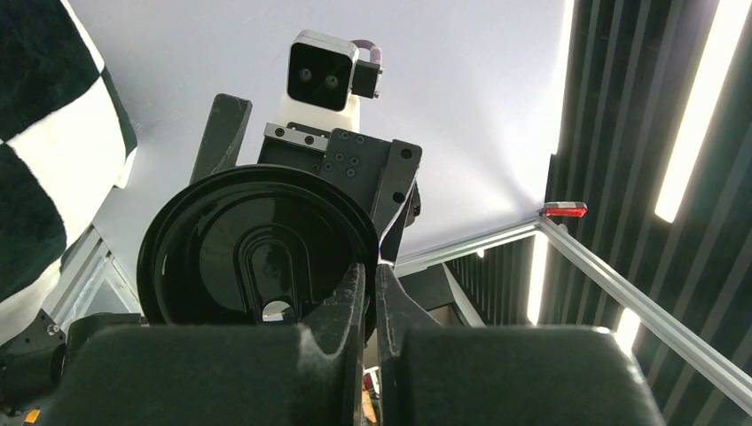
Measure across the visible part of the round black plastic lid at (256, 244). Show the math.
True span ~ 8.6 cm
Edges: (142, 244), (377, 244)
Span in pixels = 377 - 142 = 235 px
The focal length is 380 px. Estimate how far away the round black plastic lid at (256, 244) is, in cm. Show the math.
Distance from the camera = focal length * true span / span in pixels = 380 * 8.6 / 235 = 13.9 cm
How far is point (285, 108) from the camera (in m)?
0.272
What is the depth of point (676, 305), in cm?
217.9
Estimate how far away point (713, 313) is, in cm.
198.8
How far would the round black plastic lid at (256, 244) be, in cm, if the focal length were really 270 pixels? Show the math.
Distance from the camera = focal length * true span / span in pixels = 270 * 8.6 / 235 = 9.9 cm
